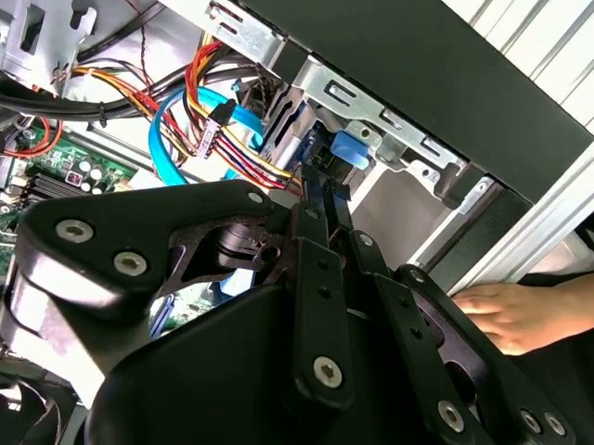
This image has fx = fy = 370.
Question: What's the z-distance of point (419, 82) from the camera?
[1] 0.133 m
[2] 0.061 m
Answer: [1]

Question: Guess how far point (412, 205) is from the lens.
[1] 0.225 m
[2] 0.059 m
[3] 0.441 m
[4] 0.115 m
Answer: [1]

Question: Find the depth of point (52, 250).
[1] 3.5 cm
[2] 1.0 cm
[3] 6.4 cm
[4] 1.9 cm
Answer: [3]

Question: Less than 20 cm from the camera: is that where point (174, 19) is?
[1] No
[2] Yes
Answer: [1]

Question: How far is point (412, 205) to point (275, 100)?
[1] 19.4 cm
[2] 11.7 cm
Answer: [2]

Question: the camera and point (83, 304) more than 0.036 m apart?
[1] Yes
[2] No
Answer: [1]

